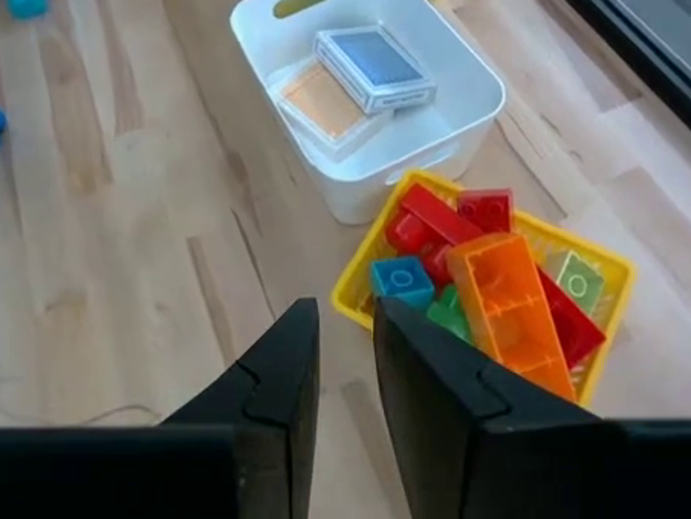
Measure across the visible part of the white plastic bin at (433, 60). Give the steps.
Actual size ≈ 15.4 cm
Edge pixels: (282, 125), (456, 32)
Size in pixels = √((456 − 282)² + (125 − 32)²) = 197 px
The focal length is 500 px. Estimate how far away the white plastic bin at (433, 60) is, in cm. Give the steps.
Depth = focal length × actual size / size in pixels = 500 × 15.4 / 197 = 39.1 cm
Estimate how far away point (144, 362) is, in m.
0.36
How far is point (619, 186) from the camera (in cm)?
37.7
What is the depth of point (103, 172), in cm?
44.1
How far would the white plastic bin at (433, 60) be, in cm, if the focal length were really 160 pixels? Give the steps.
Depth = focal length × actual size / size in pixels = 160 × 15.4 / 197 = 12.5 cm
